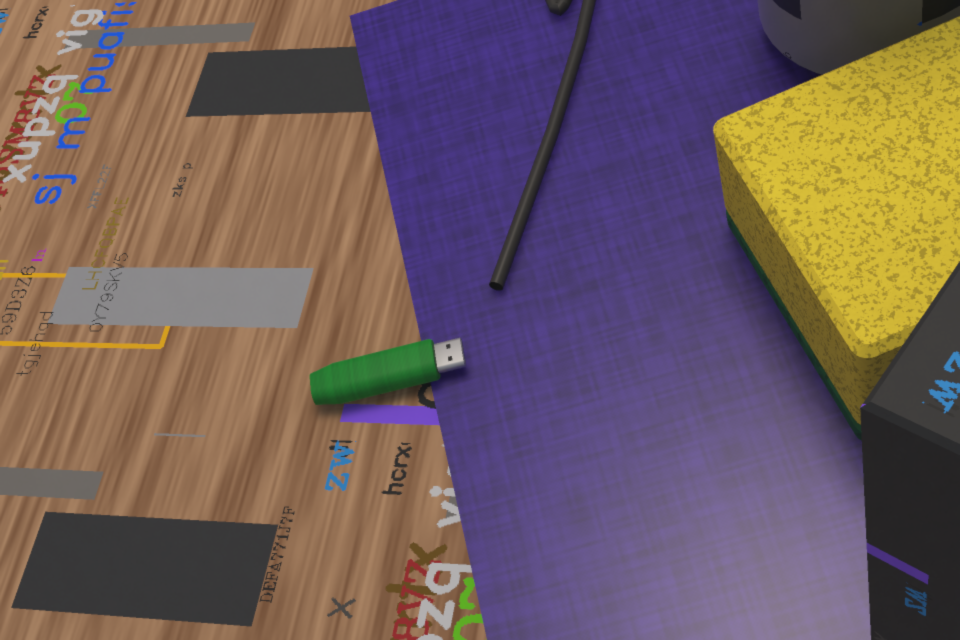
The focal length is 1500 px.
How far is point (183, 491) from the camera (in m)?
0.364
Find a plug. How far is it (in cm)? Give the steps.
Pixel: (385, 371)
Opposite edges: (311, 389), (463, 352)
Apparent size = sqrt((463 - 311)**2 + (389 - 352)**2) = 156 px
Physical size ~ 3.8 cm
Distance = focal length * physical size / apparent size = 1500 * 3.8 / 156 = 36.5 cm
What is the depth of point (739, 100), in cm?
39.2
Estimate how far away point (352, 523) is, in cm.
34.8
